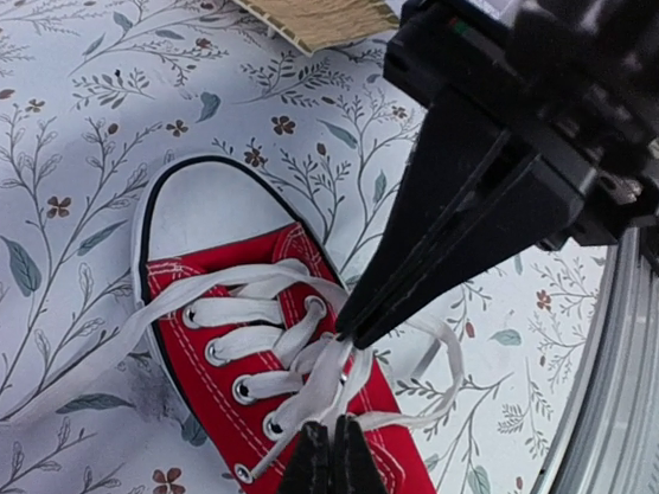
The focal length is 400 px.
Input: Is point (628,359) less than 60 centimetres out from the lens?
Output: Yes.
Input: hey which is further back, point (543,342) or point (129,313)
Output: point (543,342)
Input: Point (42,372) further away than point (543,489)?
Output: No.
Input: Say whether point (34,282) sits closer to the lens than point (225,453) does.
Output: No.
Input: How far do you reckon point (34,282) is from point (225,453) (cm)? Roughly is fine. Just the number.
Output: 12
